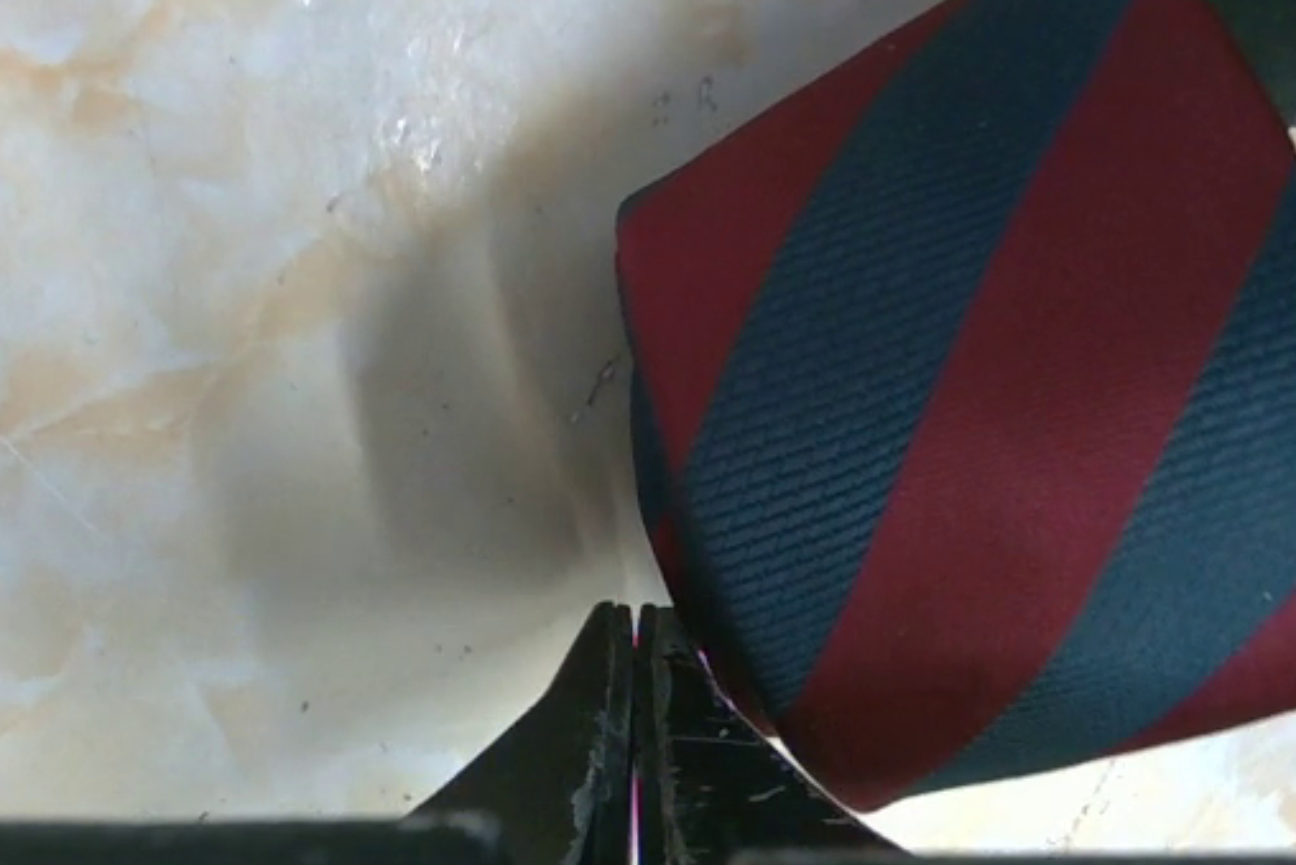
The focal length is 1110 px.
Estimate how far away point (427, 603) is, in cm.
14.6
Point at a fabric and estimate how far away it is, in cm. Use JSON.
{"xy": [1019, 493], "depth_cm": 10.1}
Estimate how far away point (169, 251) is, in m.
0.116
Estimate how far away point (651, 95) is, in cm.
13.9
